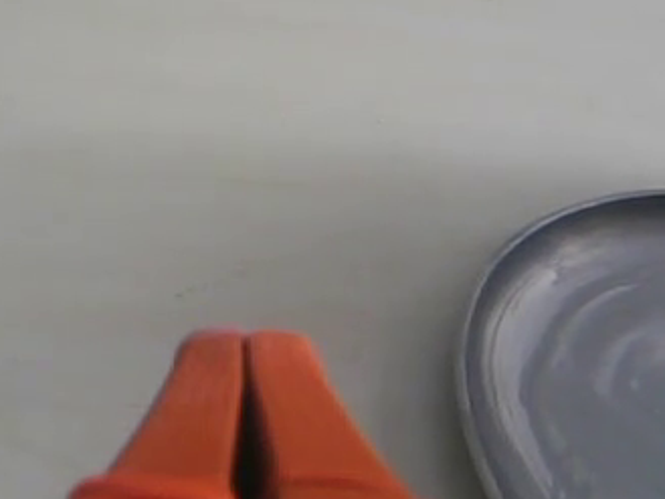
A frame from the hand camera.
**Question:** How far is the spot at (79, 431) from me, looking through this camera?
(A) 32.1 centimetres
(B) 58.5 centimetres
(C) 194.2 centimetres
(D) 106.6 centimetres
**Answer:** (A)

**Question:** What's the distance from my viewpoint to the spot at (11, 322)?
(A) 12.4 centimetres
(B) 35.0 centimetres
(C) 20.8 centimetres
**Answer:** (B)

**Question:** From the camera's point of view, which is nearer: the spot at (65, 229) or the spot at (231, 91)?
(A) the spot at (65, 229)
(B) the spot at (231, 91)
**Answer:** (A)

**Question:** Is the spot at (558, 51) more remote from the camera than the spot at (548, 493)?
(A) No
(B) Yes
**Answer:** (B)

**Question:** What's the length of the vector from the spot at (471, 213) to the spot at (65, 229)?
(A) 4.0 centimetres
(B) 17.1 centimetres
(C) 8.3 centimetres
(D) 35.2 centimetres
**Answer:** (B)

